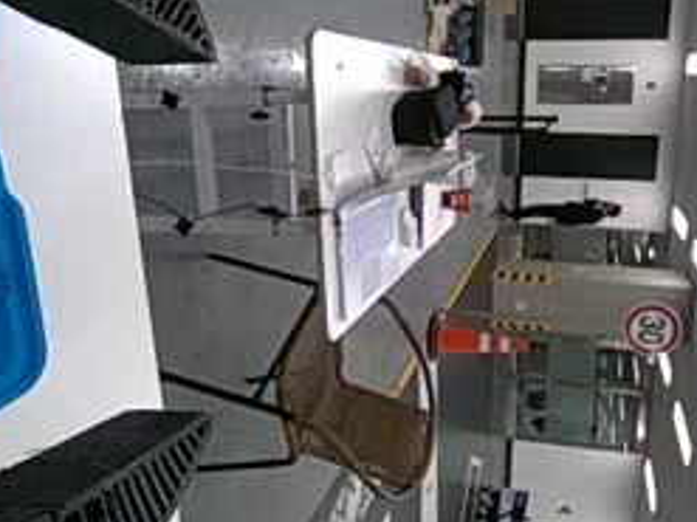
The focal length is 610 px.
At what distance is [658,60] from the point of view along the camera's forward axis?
8.08 metres

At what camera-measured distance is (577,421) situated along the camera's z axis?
9.56 m

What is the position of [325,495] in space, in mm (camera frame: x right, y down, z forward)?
(-100, 1195, 3204)

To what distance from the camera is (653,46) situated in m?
8.04

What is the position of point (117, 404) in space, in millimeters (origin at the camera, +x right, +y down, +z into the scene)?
(-211, 133, 608)

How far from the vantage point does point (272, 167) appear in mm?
2377

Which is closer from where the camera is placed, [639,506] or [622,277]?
[622,277]

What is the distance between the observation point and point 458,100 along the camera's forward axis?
5.252ft

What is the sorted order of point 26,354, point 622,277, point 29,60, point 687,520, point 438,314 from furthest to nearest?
point 622,277, point 687,520, point 438,314, point 29,60, point 26,354

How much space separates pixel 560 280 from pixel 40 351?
8.17m

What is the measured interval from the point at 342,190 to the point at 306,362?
0.74m

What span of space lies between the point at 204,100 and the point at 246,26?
110.4 cm

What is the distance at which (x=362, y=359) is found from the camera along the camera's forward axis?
12.379ft

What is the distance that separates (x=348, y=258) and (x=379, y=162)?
0.29 meters

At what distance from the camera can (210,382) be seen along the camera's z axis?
7.112 feet

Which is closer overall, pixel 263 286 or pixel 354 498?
pixel 263 286

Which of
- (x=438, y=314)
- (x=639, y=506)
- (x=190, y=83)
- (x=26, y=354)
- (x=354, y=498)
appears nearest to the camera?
(x=26, y=354)

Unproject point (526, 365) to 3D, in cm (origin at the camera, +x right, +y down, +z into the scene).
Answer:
(301.9, 177.2, 1007.7)

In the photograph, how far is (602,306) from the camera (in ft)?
25.52

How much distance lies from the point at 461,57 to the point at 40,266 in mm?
5179

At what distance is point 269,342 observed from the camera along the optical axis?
253.3 cm

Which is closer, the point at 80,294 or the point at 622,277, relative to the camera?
the point at 80,294

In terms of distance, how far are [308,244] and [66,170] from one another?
229.0 cm
